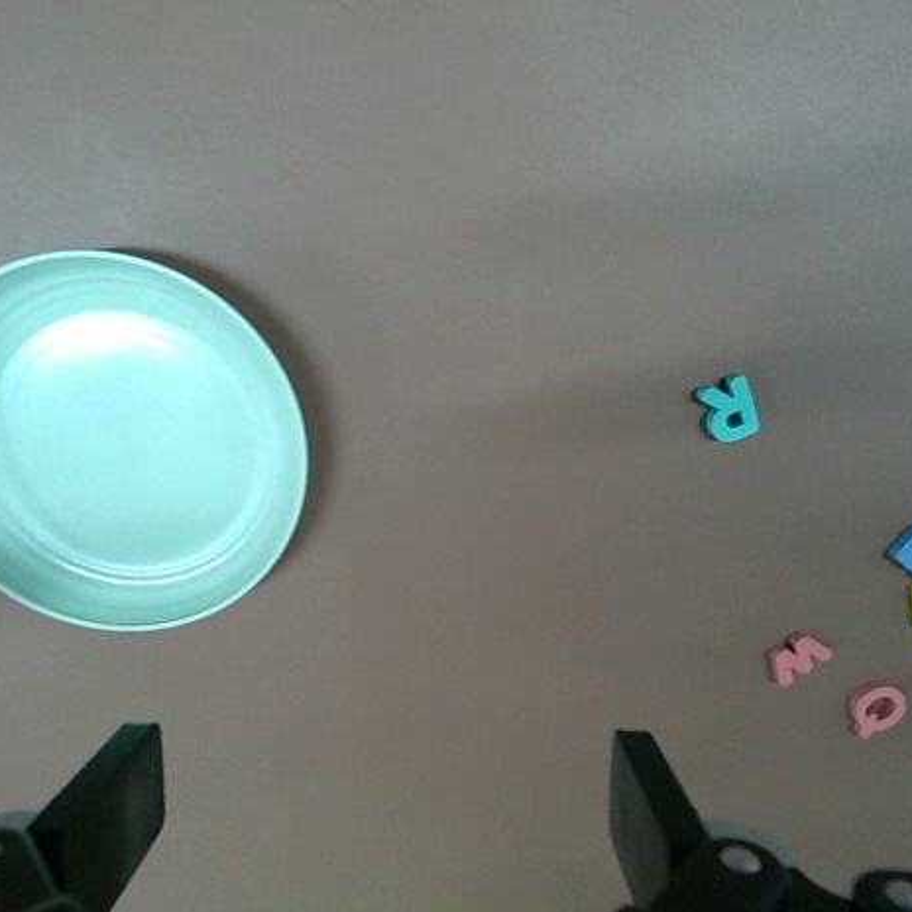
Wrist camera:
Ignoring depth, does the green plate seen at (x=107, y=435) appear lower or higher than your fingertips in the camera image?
higher
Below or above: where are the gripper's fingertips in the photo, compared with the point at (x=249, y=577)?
below
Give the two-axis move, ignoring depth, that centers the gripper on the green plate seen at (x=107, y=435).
left 16.4 centimetres, up 6.5 centimetres
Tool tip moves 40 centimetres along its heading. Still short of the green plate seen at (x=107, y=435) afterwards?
nope
